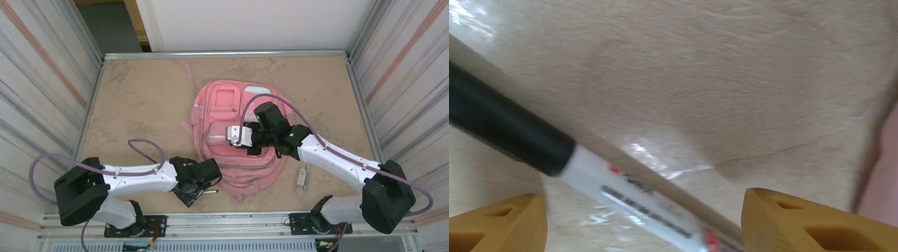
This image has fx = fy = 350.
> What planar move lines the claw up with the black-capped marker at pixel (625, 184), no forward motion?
left: 0.4 centimeters; up: 0.8 centimeters
